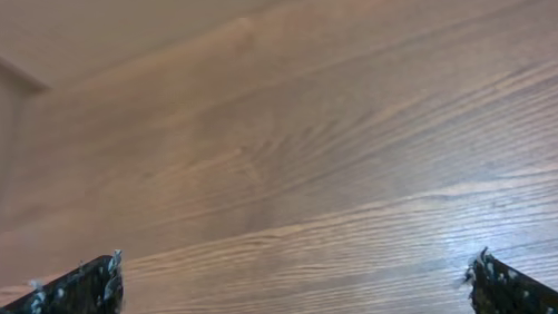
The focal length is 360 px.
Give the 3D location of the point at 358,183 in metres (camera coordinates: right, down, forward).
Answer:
(0.093, 0.031, 0.423)

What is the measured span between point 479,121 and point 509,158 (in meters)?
0.053

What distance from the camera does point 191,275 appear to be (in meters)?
0.454

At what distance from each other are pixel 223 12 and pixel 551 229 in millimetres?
556

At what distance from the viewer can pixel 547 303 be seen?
2.65 inches

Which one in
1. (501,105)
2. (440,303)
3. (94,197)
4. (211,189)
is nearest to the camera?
(440,303)

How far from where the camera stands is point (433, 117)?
0.419m

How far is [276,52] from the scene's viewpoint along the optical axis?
21.62 inches

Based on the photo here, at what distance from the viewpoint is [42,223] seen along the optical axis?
58.4 centimetres

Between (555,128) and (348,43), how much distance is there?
0.903 feet

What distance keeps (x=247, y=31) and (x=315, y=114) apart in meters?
0.210

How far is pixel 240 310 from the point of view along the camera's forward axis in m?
0.415

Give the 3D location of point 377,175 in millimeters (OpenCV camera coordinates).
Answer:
(115, 21, 418)

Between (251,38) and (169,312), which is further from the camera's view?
(251,38)

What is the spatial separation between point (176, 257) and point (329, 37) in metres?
0.370

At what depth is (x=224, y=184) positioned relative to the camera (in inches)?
19.27

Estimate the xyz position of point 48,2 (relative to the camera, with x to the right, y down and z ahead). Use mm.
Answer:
(-361, -242, 578)

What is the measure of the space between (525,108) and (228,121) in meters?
0.375

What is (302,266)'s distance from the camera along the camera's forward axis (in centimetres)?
40.8

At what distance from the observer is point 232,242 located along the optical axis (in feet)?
1.482

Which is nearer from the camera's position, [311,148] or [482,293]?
[482,293]

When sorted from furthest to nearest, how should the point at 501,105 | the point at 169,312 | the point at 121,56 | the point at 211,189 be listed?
1. the point at 121,56
2. the point at 211,189
3. the point at 169,312
4. the point at 501,105

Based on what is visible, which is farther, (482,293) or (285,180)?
(285,180)
